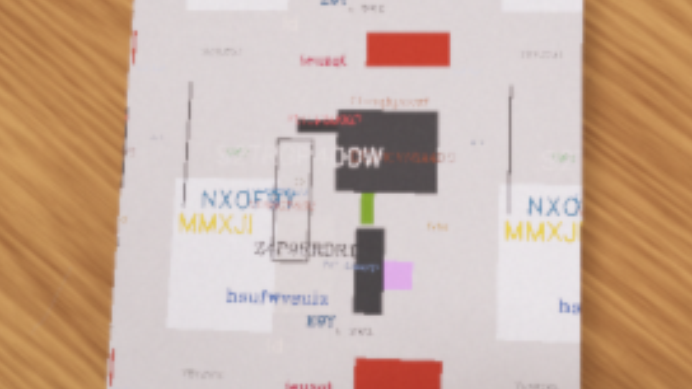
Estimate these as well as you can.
From where the picture was taken, the book at pixel (x=357, y=293) is about 26.9 centimeters away.
Going straight from the spot at (x=136, y=377) to the book at pixel (x=357, y=293) covers 6.3 centimeters.
Straight-line distance, the spot at (x=166, y=24) to the spot at (x=110, y=90): 3.0 centimeters.
The distance between the lens and the spot at (x=136, y=377) is 27.5 centimeters.
The camera sees the spot at (x=110, y=90) at a depth of 30.2 centimeters.
